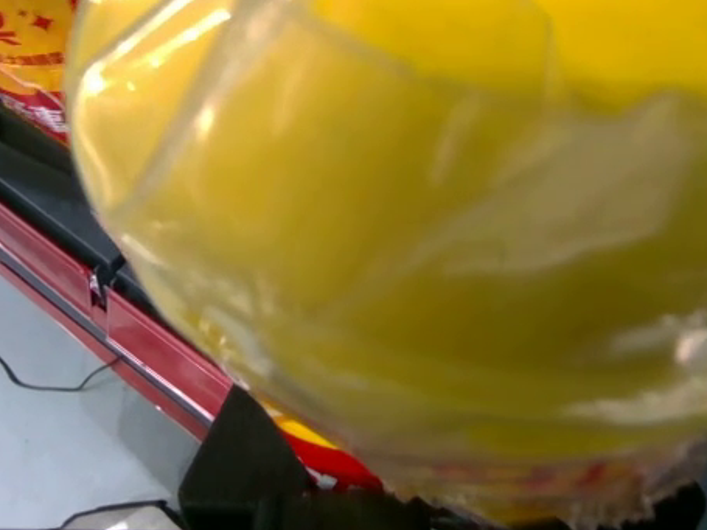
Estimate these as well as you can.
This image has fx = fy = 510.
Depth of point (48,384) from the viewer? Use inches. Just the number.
47.0

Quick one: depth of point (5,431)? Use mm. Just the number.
1158

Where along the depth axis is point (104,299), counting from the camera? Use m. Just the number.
0.301

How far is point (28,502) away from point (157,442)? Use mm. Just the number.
282

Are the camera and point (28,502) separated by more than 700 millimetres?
Yes

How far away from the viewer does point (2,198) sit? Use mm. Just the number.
332

